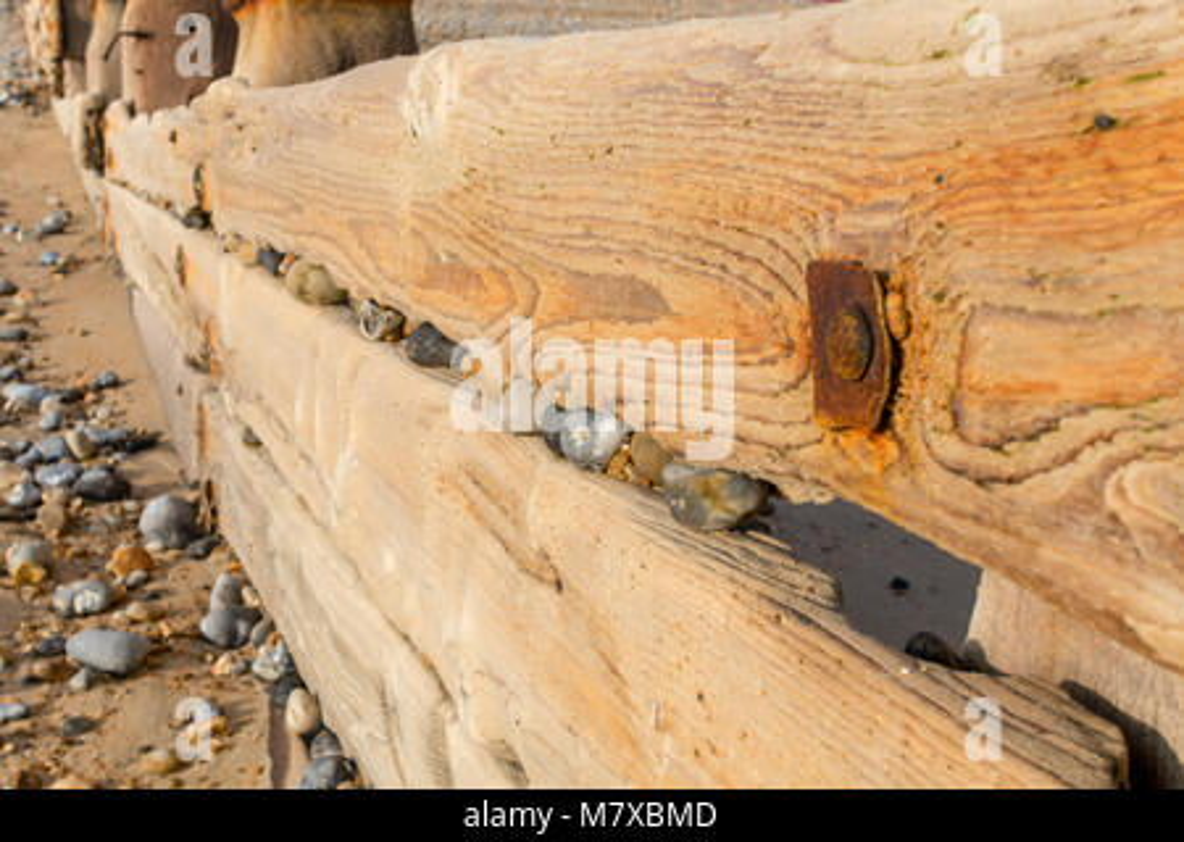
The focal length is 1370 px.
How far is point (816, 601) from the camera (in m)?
0.68
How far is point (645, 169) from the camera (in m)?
0.73
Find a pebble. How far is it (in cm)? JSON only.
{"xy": [711, 495], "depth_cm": 72.7}
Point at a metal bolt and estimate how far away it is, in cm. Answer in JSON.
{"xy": [851, 346], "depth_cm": 61.0}
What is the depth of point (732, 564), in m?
0.70
